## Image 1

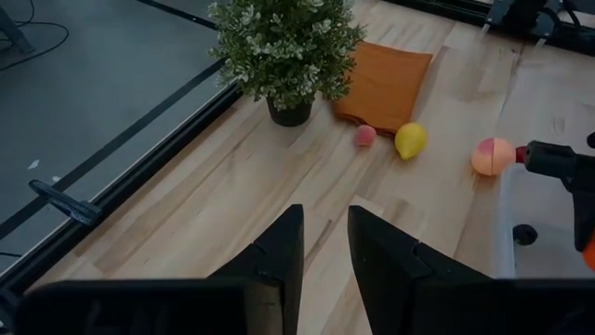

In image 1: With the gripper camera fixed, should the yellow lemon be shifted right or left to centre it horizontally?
Left.
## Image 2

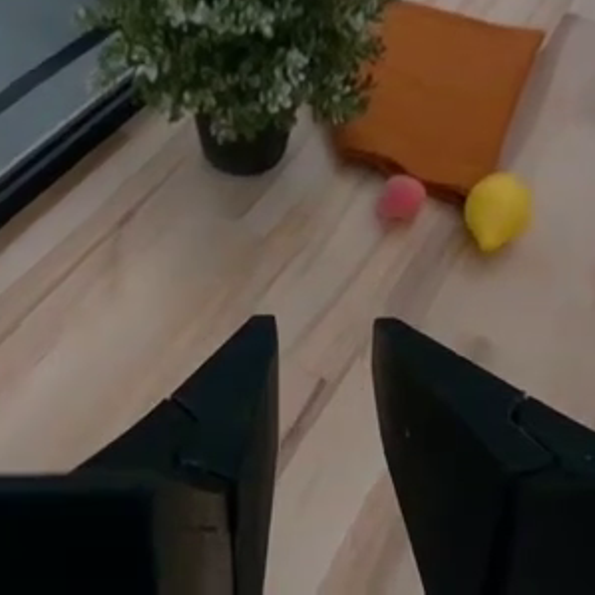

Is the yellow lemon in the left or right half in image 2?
Right.
